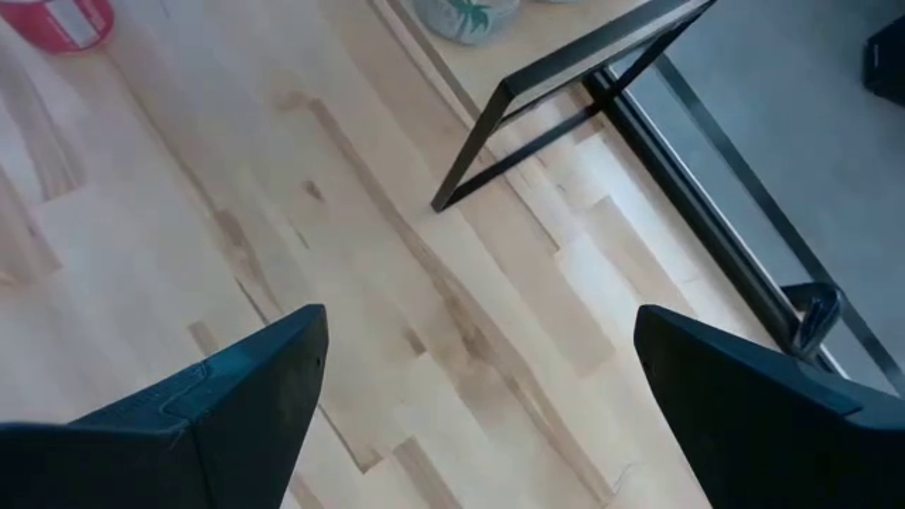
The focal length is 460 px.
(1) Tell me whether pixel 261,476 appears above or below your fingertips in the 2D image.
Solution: Below
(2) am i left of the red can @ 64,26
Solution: Nope
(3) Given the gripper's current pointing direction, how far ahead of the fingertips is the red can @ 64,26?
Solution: 0.294 meters
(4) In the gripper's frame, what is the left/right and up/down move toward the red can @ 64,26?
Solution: Left by 0.308 meters; up by 0.095 meters
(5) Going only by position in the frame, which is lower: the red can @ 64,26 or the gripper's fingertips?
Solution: The gripper's fingertips
